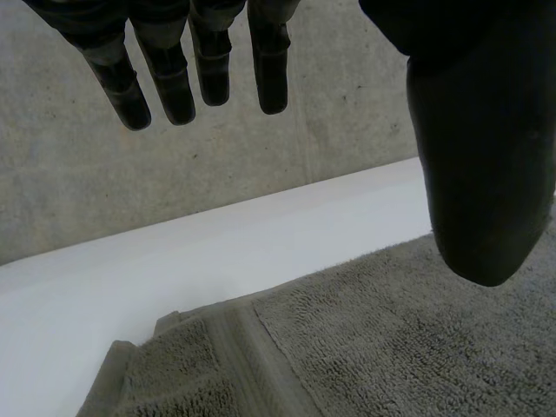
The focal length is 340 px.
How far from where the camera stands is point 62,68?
19.48 inches

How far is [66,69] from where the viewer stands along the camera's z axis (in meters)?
0.50

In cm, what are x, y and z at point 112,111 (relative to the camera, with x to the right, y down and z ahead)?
(-25.6, -15.4, 52.2)

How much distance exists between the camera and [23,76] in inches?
18.86

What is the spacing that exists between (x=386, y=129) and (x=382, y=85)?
0.289ft

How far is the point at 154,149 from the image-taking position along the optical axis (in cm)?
54.7

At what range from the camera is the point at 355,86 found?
0.67 meters

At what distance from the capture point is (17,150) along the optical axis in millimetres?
482

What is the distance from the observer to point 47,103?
0.49 m

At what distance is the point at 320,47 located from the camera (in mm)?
641

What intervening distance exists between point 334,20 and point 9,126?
57.2cm

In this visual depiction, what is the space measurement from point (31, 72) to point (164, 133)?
0.20 m

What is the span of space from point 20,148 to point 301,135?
17.37 inches

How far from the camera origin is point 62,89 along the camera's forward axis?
0.50m

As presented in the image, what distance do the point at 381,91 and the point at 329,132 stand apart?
0.15 metres

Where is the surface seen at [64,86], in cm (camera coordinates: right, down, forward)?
(-31.5, -18.4, 49.7)

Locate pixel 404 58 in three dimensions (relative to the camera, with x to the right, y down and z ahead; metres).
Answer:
(0.263, -0.321, 0.711)

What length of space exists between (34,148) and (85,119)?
0.266ft
